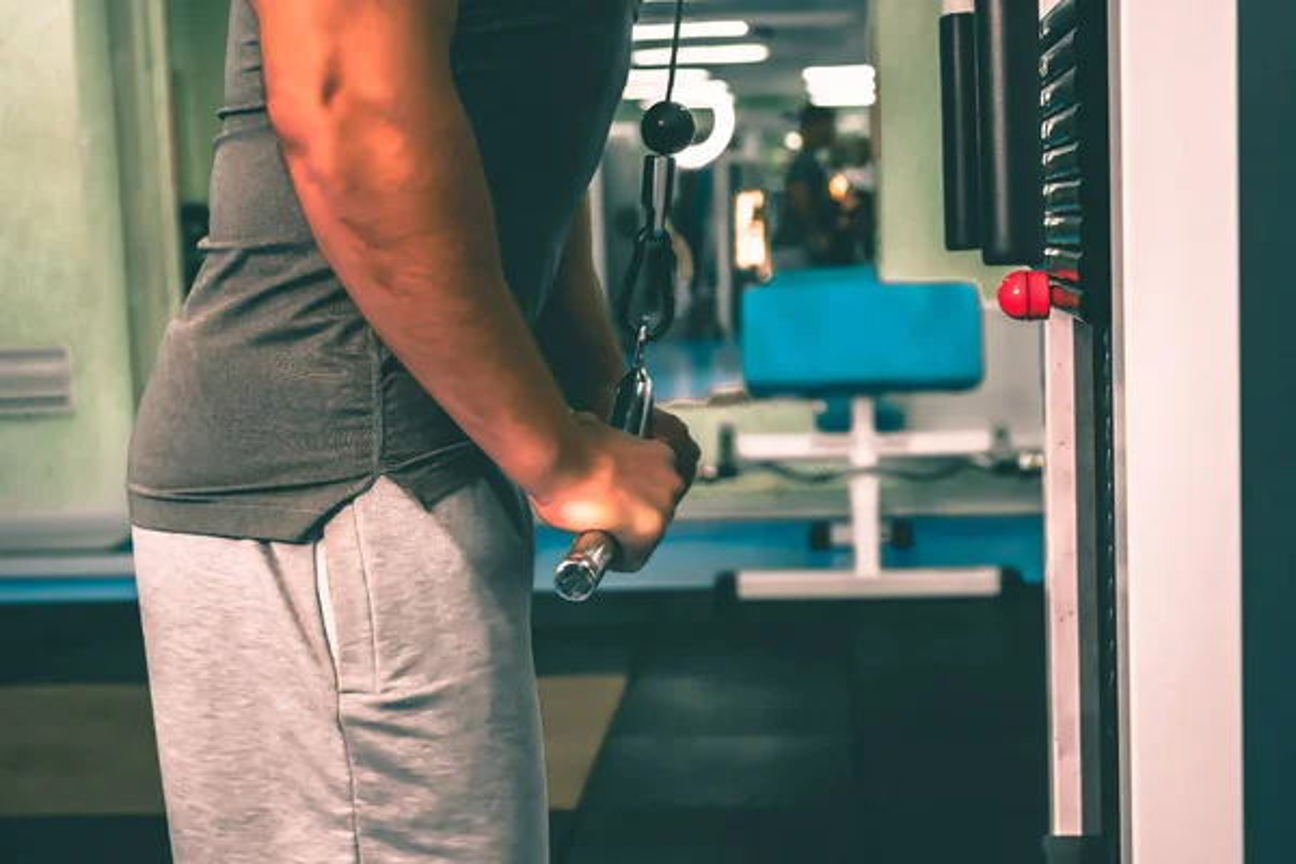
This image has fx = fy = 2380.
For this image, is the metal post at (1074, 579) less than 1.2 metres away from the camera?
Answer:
no
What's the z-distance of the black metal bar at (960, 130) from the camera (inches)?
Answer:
78.1
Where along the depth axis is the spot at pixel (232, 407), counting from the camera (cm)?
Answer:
151.8
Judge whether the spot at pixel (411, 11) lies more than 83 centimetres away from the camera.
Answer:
yes
